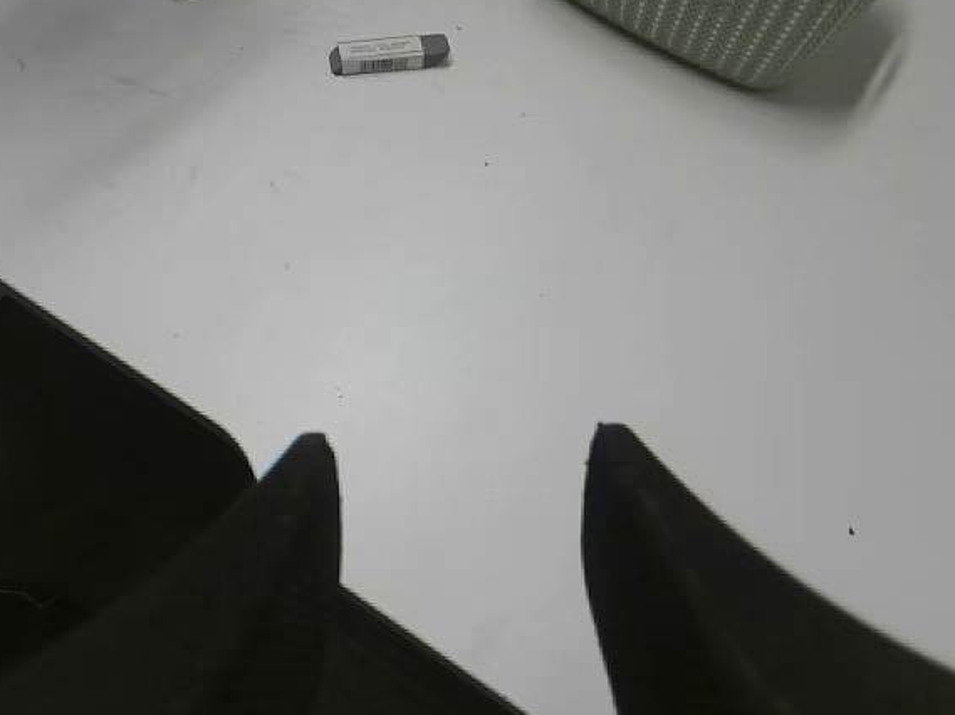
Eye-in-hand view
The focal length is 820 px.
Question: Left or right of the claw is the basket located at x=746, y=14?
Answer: Right

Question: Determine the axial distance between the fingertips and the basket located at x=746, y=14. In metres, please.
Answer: 0.346 metres

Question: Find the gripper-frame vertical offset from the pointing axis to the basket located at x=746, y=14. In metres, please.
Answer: 0.042 metres up

